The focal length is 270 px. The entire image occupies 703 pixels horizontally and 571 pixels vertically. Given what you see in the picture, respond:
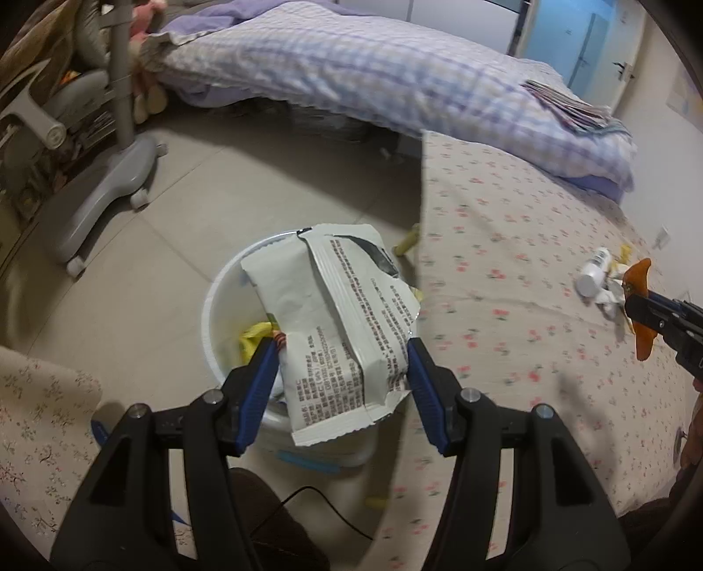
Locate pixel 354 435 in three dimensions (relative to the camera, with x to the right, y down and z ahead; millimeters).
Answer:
(18, 218, 325)

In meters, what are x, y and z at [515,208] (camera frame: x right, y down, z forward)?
(0.232, -0.090, 0.299)

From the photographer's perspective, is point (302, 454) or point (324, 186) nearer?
point (302, 454)

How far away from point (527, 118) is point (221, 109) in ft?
3.748

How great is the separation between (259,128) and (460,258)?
3.185 feet

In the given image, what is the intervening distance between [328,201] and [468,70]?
493mm

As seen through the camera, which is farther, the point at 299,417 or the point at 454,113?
the point at 454,113

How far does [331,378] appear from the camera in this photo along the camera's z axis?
0.101 meters

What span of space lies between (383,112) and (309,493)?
2.488ft

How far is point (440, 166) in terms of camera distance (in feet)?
1.117

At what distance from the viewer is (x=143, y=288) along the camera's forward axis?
0.538m

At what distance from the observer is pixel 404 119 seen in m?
0.483

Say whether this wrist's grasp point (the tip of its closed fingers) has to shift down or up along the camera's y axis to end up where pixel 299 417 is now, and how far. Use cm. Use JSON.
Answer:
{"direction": "down", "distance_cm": 2.0}

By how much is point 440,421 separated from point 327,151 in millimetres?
906

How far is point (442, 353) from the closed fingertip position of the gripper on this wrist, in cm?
11.7

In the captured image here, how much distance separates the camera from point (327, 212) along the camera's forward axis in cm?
69.8

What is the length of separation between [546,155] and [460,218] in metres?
0.278

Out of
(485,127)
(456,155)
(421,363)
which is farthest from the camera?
(485,127)

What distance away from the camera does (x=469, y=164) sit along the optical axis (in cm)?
34.6

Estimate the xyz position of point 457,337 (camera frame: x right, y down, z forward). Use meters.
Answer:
(0.100, 0.052, 0.213)

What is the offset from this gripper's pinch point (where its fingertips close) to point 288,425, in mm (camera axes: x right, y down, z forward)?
(-38, 74, 43)

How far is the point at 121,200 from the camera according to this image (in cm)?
68.6

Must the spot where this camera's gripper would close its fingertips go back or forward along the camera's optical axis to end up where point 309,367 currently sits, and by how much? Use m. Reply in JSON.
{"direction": "back", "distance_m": 0.026}

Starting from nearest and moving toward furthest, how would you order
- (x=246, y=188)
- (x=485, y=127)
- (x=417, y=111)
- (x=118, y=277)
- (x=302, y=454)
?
1. (x=302, y=454)
2. (x=485, y=127)
3. (x=417, y=111)
4. (x=118, y=277)
5. (x=246, y=188)

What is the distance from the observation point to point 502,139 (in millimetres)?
384

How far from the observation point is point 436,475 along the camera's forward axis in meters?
0.153

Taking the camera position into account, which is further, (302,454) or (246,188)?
(246,188)
